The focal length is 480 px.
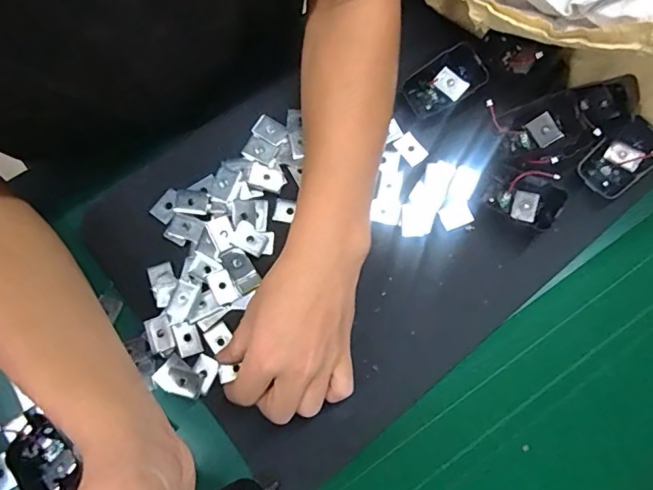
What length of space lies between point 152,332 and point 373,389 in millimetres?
184

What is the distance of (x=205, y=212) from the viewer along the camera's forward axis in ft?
1.334

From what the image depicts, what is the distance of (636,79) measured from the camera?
40.0 cm

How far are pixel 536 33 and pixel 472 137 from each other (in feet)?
0.324

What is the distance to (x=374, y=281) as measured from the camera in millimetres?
412

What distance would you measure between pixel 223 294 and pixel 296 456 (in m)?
0.140

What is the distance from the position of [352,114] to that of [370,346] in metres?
0.187

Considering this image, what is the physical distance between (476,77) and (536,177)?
102 mm

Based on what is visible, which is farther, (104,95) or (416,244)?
(416,244)

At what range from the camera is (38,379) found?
1.005 feet

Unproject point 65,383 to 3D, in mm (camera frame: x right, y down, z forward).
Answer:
(-159, 84, 299)

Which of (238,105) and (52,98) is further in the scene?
(238,105)

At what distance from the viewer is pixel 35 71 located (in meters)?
0.271

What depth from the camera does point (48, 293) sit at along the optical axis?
1.085 ft

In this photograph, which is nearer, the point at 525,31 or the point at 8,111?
the point at 8,111

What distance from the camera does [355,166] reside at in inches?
13.43

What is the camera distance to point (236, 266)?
400 millimetres

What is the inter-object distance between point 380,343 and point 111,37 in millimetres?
287

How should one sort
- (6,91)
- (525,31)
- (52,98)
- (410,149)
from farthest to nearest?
(410,149) → (525,31) → (52,98) → (6,91)

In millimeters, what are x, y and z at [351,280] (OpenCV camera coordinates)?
(18, 26, 343)

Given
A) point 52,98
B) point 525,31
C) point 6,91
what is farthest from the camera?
point 525,31

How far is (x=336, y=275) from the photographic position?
1.088ft

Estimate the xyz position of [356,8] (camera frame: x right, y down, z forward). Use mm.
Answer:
(22, -167, 339)
